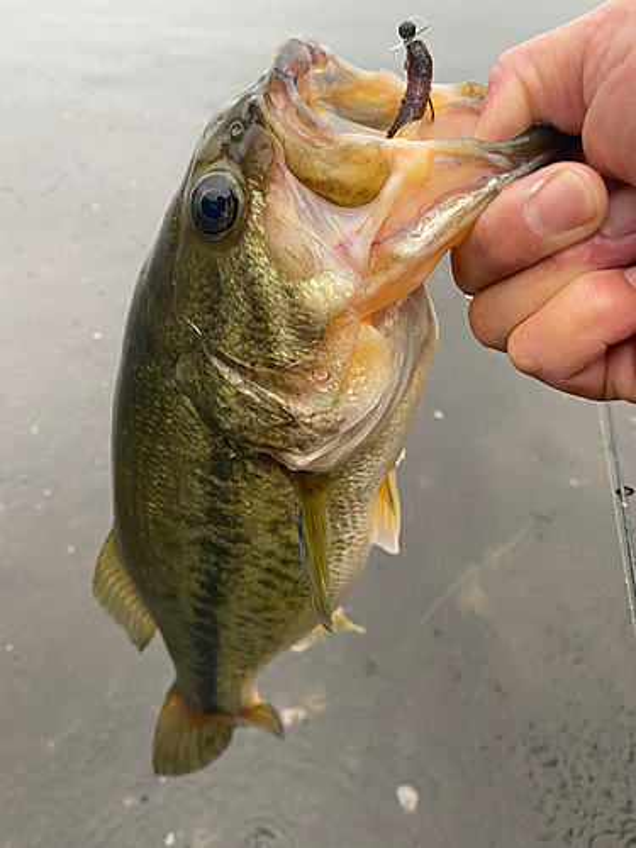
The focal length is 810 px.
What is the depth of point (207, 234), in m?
0.29
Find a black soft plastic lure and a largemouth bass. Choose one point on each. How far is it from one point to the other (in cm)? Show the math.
Black soft plastic lure: pixel (414, 78), depth: about 26.8 cm
Largemouth bass: pixel (282, 372), depth: about 29.9 cm
Gap in the image plane: about 10.5 cm
Depth gap = 29.9 - 26.8 = 3.1 cm
Distance = sqrt(gap in the image plane^2 + depth gap^2) = sqrt(10.5^2 + 3.1^2) = 10.9 cm
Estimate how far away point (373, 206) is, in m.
0.27
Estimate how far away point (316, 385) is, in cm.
30.1
